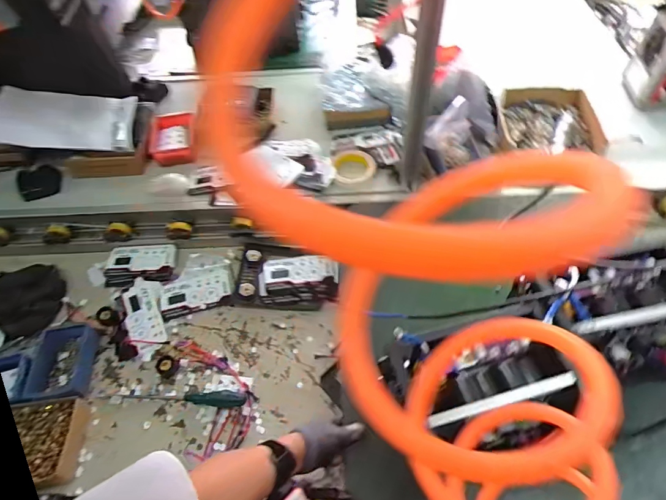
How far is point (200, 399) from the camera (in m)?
0.749
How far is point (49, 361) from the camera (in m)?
0.770
